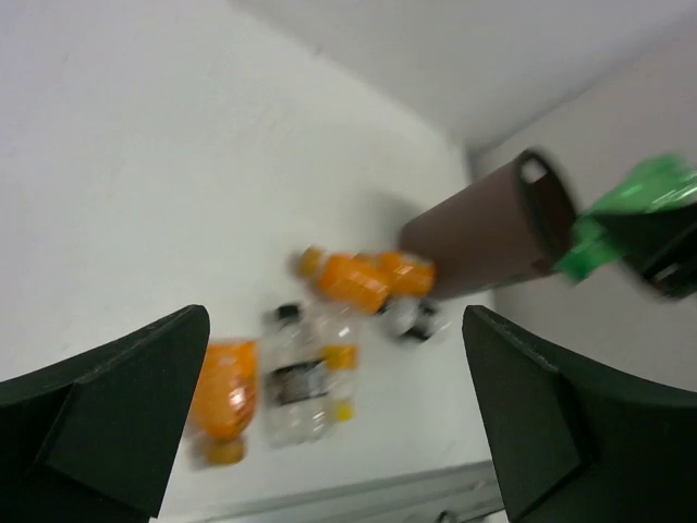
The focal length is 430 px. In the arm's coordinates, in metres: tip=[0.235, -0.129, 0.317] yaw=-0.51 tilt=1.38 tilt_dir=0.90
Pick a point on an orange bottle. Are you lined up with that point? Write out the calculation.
Orange bottle: at (223, 403)
Spot straight below the gripper: (106, 403)
Gap right in the picture ≈ 0.084 m
Gap up in the picture ≈ 0.002 m
Picture right, in the arm's axes = (cos(yaw), sin(yaw)) = (cos(-0.51), sin(-0.51)) = (0.873, -0.488)
Picture up, in the arm's axes = (-sin(yaw), cos(yaw)) = (0.488, 0.873)
Move = gap right · picture right + gap up · picture up = 0.084 · (0.873, -0.488) + 0.002 · (0.488, 0.873) = (0.074, -0.039) m
New position = tip + move = (0.235, -0.129) + (0.074, -0.039) = (0.309, -0.168) m
Distance to move = √(0.074² + (-0.039)²) = 0.084 m
Lined up (within 0.02 m)? 0.084 ≥ 0.02, so no
